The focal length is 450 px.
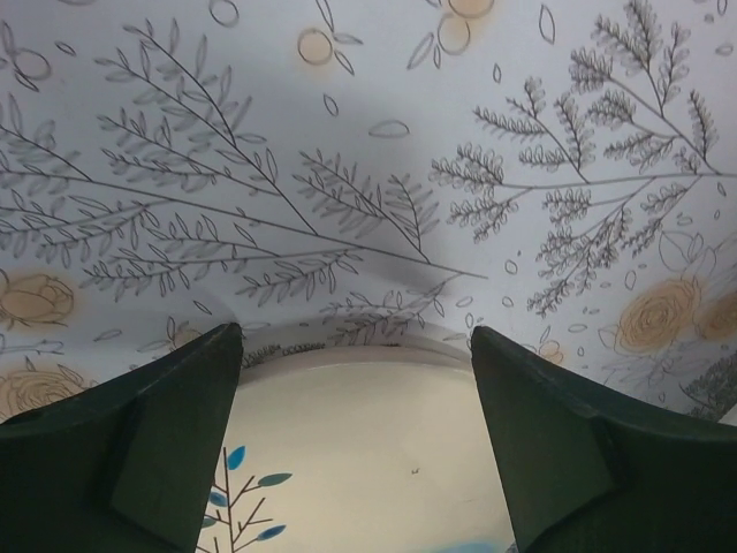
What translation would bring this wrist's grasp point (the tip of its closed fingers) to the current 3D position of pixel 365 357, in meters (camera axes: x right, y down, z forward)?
(0.004, 0.010, 0.013)

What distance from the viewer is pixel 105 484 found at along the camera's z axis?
2.85 inches

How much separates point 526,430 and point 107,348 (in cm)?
12.6

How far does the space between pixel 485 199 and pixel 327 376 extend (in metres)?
0.081

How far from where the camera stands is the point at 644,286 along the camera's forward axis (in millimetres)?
183

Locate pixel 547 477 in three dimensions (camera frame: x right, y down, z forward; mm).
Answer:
(38, 39, 89)

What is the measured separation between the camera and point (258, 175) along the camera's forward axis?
0.411 feet

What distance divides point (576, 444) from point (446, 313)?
0.297 feet

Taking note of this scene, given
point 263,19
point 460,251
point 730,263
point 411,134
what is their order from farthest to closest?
point 730,263 > point 460,251 > point 411,134 > point 263,19

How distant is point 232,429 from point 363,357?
0.179ft

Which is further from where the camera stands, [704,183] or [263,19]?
[704,183]

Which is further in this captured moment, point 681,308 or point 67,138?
point 681,308

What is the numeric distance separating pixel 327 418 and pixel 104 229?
101 mm

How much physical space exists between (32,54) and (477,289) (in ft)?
0.469

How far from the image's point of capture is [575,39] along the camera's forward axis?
12.5 cm

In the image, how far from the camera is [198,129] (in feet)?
0.380

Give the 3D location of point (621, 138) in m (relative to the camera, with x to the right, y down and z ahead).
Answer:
(0.085, -0.046, 0.144)

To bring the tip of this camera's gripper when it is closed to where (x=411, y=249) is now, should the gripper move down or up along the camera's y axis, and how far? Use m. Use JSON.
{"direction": "up", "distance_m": 0.028}

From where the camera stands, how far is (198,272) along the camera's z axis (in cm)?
13.6

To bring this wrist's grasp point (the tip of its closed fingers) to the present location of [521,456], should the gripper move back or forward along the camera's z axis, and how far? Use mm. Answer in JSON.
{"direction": "back", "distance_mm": 45}

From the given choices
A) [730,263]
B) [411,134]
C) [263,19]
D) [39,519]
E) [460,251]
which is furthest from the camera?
[730,263]

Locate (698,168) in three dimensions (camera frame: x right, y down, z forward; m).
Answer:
(0.120, -0.040, 0.158)

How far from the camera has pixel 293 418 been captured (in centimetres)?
16.8

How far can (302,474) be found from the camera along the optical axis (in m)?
0.186

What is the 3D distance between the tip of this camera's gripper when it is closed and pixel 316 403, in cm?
3.6

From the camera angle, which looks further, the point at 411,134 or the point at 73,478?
the point at 411,134

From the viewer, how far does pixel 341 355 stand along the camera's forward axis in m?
0.161
